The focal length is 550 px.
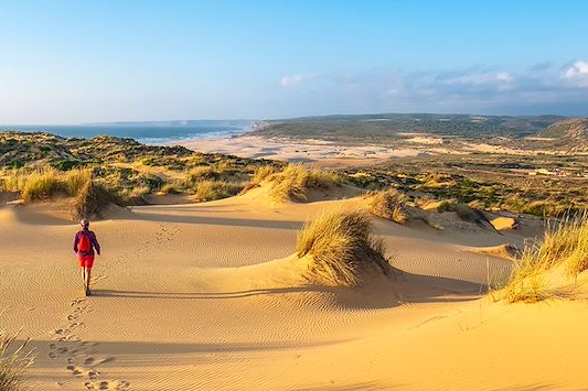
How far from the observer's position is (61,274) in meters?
9.90

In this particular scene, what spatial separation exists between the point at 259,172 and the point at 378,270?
15764 mm

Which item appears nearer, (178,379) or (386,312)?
(178,379)

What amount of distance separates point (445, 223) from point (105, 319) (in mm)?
15839

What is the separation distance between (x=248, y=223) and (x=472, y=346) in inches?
475

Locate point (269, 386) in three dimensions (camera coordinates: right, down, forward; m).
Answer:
(-0.22, 1.69, 4.86)

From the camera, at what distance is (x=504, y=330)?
5.30m

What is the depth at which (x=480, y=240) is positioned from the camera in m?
19.3

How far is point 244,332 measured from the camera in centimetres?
753

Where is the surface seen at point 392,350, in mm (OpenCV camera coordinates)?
(964, 1539, 5502)

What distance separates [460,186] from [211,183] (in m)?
20.0

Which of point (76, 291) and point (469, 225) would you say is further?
point (469, 225)

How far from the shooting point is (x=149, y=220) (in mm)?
15385

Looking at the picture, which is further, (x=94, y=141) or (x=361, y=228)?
(x=94, y=141)

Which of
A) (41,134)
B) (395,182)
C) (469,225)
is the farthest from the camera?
(41,134)

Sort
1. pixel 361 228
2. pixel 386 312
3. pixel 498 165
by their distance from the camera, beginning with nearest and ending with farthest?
pixel 386 312
pixel 361 228
pixel 498 165

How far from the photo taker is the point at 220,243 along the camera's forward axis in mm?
14194

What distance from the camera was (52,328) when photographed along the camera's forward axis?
707 cm

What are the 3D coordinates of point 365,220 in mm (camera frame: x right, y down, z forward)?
(1424, 509, 11074)

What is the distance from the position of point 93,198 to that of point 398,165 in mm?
50936

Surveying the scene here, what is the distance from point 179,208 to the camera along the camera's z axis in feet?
60.6

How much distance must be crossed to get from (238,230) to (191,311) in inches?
279

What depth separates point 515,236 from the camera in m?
22.2
